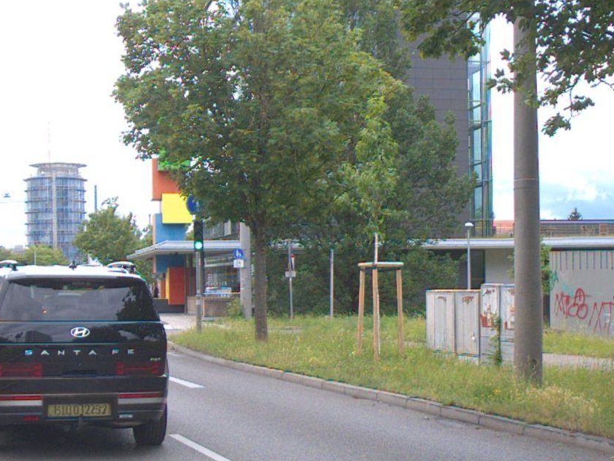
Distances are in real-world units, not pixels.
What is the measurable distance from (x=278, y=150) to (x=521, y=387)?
1202 cm

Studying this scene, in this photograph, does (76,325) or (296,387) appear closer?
(76,325)

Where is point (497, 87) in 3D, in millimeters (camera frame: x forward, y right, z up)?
(14465, 2332, 1668)

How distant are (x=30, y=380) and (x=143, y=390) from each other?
0.97 metres

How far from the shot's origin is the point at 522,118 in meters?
15.9

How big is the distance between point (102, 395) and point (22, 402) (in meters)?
0.70

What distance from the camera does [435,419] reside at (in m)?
13.7

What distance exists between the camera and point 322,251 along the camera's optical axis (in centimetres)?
5025

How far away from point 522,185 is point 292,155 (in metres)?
11.8

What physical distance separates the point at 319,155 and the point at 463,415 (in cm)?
1648

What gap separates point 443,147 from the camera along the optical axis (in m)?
50.5

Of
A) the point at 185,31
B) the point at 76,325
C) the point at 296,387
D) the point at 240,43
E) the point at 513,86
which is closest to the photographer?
the point at 76,325

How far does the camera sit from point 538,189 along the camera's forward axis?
1581cm

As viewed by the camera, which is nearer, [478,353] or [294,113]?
[478,353]

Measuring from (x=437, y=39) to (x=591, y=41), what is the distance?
6.31ft

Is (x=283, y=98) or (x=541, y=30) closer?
(x=541, y=30)

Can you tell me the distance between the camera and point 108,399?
10182mm

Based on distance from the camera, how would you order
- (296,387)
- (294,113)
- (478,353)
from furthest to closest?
(294,113)
(478,353)
(296,387)

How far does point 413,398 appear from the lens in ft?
49.9

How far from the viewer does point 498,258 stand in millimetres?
66877

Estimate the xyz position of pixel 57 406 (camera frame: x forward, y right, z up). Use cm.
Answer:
(976, -208, -140)

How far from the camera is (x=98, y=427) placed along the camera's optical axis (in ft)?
34.5

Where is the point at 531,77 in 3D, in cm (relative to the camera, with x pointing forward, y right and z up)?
(1593, 303, 196)
